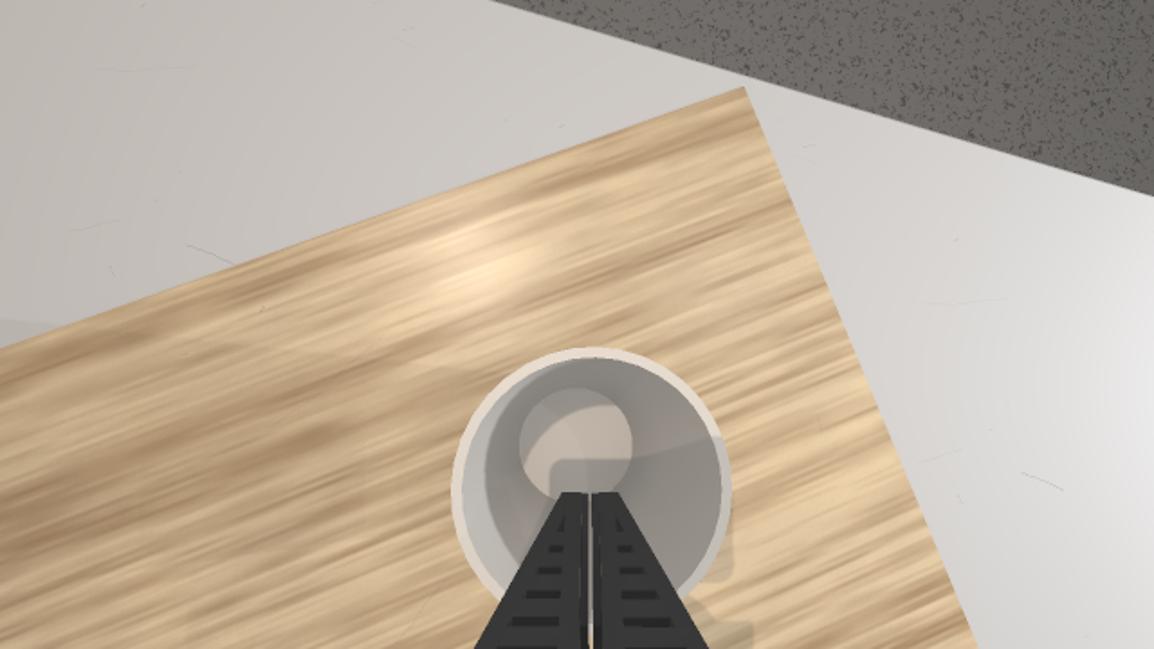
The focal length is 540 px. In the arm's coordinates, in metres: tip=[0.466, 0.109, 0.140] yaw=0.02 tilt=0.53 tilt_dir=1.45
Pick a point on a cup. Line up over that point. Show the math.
Cup: at (592, 455)
Spot straight below the gripper: (569, 444)
Offset right in the picture ≈ 0.010 m
Offset up in the picture ≈ -0.005 m
Picture right, in the arm's axes = (cos(yaw), sin(yaw)) = (cos(0.02), sin(0.02)) = (1.000, 0.020)
Picture up, in the arm's axes = (-sin(yaw), cos(yaw)) = (-0.020, 1.000)
Move = offset right × picture right + offset up × picture up = 0.010 × (1.000, 0.020) + (-0.005) × (-0.020, 1.000) = (0.010, -0.005) m
Goal = tip + move = (0.466, 0.109) + (0.010, -0.005) = (0.476, 0.104) m
Length of the move = √(0.010² + (-0.005)²) = 0.011 m
Lined up already (within 0.02 m)? 0.011 < 0.02, so yes
